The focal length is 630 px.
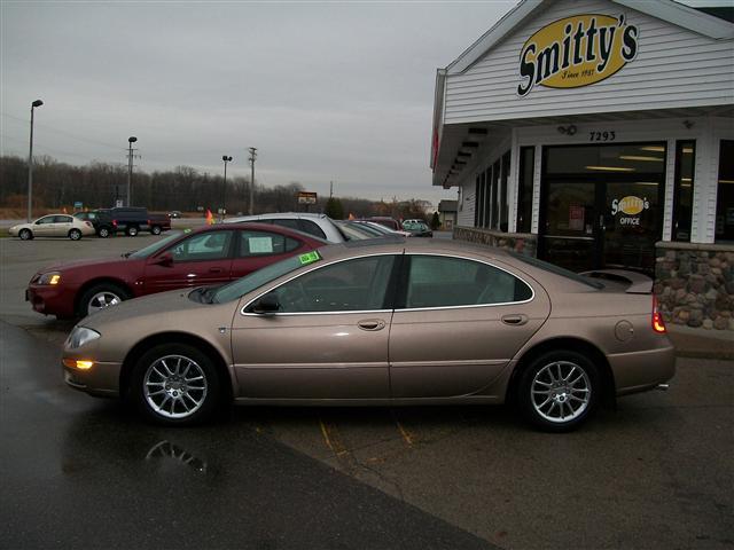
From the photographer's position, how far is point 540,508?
362 centimetres

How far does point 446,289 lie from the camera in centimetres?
481

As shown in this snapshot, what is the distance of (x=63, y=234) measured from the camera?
128 ft

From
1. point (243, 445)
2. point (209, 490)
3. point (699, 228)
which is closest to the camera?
point (209, 490)

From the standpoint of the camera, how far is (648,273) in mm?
10445

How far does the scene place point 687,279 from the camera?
9359mm

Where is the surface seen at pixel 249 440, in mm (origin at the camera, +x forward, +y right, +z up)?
(4586, -850, -1198)

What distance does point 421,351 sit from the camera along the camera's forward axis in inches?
182

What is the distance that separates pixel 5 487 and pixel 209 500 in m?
1.23

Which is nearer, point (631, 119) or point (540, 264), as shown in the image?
point (540, 264)

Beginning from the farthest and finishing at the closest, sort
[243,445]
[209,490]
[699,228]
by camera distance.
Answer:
[699,228]
[243,445]
[209,490]

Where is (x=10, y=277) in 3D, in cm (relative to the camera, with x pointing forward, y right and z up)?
(1542, -866, -7)

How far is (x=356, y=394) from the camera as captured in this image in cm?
467

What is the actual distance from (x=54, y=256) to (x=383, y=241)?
21.8 meters

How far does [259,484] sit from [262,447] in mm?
599

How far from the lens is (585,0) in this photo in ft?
31.5

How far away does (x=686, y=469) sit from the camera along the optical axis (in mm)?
4207

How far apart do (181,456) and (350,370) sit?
1287 mm

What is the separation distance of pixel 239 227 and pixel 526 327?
5068 millimetres

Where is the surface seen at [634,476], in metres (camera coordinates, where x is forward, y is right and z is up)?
(4.09, 1.73, -1.30)

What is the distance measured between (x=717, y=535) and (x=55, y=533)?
11.2 feet

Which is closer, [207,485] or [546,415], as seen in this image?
[207,485]
